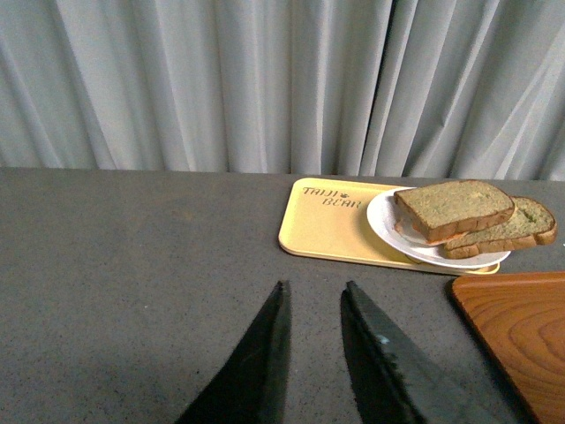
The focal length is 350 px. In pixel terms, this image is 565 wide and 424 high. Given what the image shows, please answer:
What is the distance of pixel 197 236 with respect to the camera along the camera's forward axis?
541 millimetres

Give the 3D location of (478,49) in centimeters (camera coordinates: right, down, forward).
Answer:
(32.3, -27.7, 57.5)

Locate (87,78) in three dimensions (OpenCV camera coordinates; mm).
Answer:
(-335, -239, 602)

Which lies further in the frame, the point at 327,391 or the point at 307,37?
the point at 307,37

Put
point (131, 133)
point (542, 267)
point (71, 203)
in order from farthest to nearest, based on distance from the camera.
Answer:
point (131, 133) > point (71, 203) > point (542, 267)

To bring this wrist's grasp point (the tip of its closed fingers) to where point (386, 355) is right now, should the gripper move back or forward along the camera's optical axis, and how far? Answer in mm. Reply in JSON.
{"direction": "back", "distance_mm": 33}

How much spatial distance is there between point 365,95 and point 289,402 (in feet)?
1.673

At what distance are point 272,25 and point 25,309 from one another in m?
0.544

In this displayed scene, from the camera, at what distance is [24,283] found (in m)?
0.449

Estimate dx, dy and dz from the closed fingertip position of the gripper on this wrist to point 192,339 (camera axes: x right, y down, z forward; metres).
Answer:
(-0.106, 0.110, 0.276)

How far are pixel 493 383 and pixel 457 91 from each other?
0.482m

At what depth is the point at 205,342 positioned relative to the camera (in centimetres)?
37.4

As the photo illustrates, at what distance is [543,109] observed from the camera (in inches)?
25.09

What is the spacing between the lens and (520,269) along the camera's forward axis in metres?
0.479

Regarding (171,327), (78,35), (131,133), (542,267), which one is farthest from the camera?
(131,133)

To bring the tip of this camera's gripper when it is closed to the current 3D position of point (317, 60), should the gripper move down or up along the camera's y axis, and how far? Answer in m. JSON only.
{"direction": "up", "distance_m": 0.281}

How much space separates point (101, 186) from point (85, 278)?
28.5cm

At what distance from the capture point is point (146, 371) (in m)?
0.344

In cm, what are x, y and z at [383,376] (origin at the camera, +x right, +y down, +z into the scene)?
(1.9, 3.0, 6.6)

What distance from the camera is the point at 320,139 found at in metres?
0.682

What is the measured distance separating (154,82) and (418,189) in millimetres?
482

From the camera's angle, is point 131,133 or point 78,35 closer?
point 78,35

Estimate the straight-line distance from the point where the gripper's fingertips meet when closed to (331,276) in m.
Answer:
0.369

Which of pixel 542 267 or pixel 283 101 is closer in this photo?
pixel 542 267

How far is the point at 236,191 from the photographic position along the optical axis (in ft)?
2.203

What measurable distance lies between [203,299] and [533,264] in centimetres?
45.2

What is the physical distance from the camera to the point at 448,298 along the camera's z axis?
432 mm
